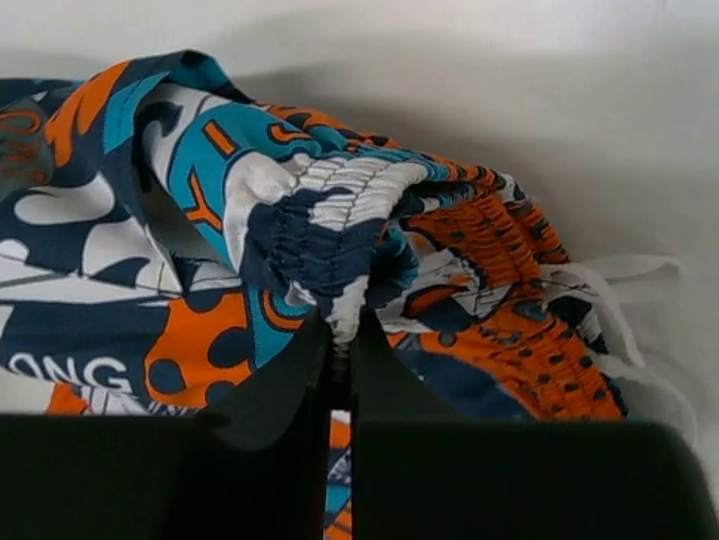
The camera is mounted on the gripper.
[request] Of the point at (x=55, y=466) and the point at (x=205, y=8), which lies nearer to the camera? Answer in JSON.
[reply] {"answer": "point at (x=55, y=466)"}
[request] Where along the depth axis is the point at (x=252, y=76), counting from the camera? Report lengths in inches. Answer in JSON.
[reply] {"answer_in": 10}
[request] What's the depth of the point at (x=266, y=383) in this frame? Report lengths in inches. Answer in JSON.
[reply] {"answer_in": 4}
[request] Tell me how far into the scene the point at (x=559, y=43) sits, measured from the camera. Report lengths in inches. Answer in JSON.
[reply] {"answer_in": 7}
[request] From the camera, how far is the point at (x=140, y=177)? Report lengths in inches. Answer in JSON.
[reply] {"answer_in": 7}
[request] How far does the point at (x=117, y=284) lie from the point of view of this shot? Report lengths in inches. Answer in JSON.
[reply] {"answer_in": 7}
[request] If I drew a straight line from the point at (x=205, y=8) to the point at (x=266, y=383), how long would it be? Report lengths in inches. Answer in JSON.
[reply] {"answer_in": 8}
